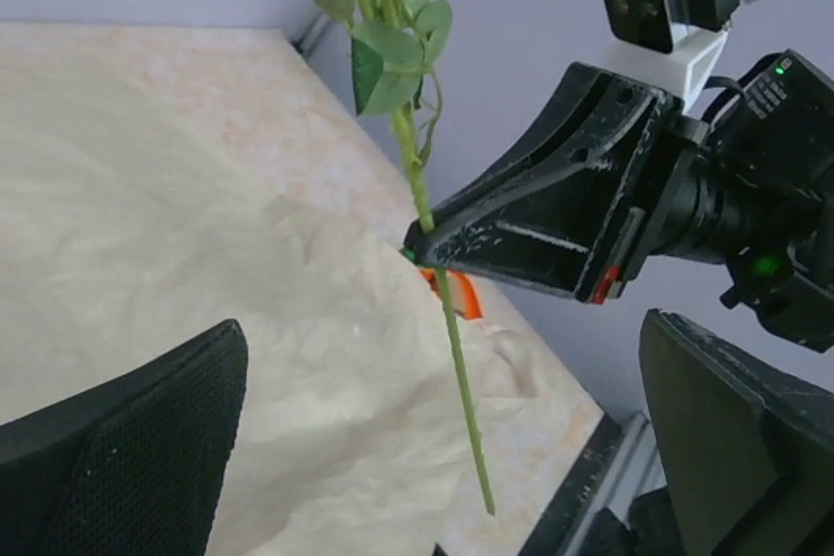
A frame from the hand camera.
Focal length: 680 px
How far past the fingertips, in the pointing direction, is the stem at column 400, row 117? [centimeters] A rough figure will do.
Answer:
10
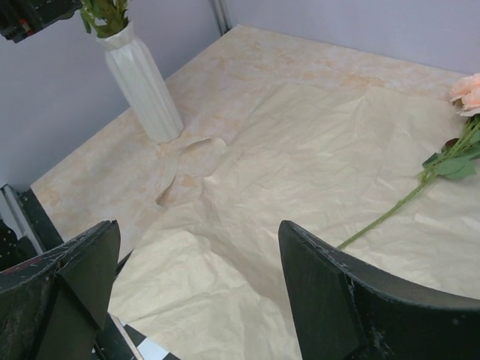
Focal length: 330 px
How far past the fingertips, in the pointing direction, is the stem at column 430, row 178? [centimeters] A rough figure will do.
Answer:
22
